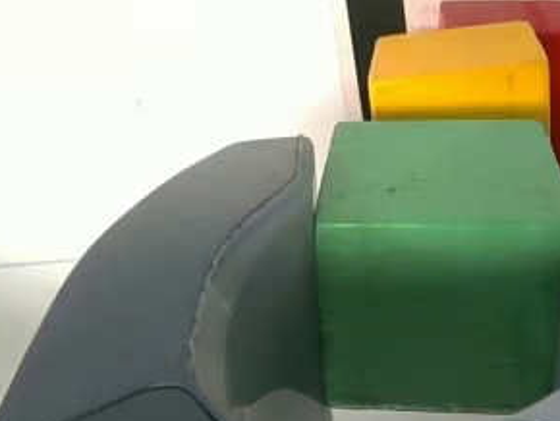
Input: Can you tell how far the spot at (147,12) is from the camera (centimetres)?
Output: 25.3cm
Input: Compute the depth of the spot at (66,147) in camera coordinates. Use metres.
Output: 0.281m
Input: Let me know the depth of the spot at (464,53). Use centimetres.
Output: 17.2cm
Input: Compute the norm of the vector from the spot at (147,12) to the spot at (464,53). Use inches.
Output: 4.8in
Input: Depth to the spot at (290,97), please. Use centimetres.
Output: 25.9cm
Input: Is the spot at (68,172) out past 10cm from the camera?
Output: Yes
